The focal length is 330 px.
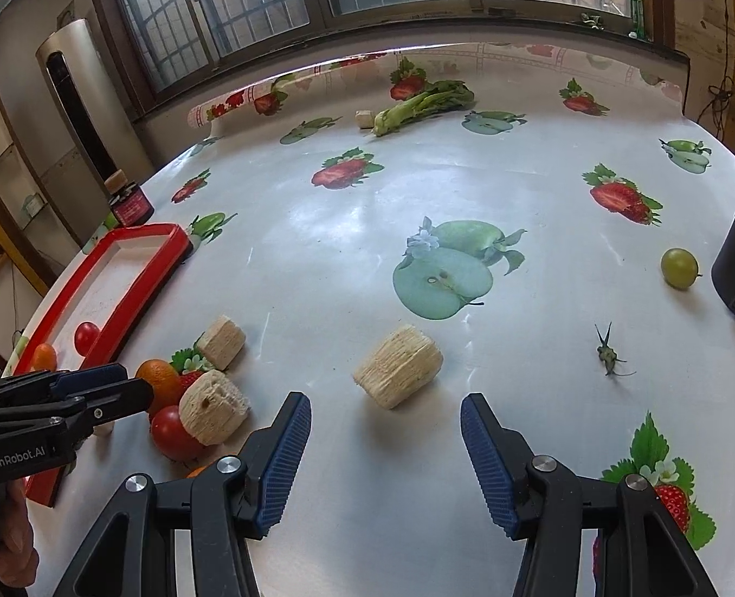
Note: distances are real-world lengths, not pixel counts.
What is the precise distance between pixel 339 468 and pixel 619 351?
0.155m

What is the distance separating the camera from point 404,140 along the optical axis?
343 millimetres

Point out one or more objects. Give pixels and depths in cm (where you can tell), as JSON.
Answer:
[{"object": "small stem", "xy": [608, 355], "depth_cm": 13.8}, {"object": "beige corn-cob chunk", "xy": [398, 366], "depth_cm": 14.1}, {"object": "leafy vegetable", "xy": [424, 103], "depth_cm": 36.9}, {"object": "green grape", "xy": [679, 267]}]

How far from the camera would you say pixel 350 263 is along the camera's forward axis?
0.744 feet

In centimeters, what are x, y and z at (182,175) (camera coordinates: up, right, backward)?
(21.8, -32.6, -49.3)

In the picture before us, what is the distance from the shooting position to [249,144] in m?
0.487

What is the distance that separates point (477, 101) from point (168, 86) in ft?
6.582

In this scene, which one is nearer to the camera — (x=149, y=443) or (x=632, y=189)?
(x=149, y=443)

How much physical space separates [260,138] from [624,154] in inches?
20.53

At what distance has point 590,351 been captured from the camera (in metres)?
0.144

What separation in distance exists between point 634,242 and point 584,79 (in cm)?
36.9

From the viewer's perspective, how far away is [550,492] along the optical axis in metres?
0.061

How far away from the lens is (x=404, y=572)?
0.101 metres

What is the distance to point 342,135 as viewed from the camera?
0.400m

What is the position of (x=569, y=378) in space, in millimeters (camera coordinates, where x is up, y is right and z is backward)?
(-38, 99, -138)

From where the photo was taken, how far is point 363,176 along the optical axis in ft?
0.998

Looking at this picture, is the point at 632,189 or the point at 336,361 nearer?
the point at 336,361

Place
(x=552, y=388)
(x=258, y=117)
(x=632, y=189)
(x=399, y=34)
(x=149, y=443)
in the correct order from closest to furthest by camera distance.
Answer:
(x=552, y=388) < (x=149, y=443) < (x=632, y=189) < (x=258, y=117) < (x=399, y=34)
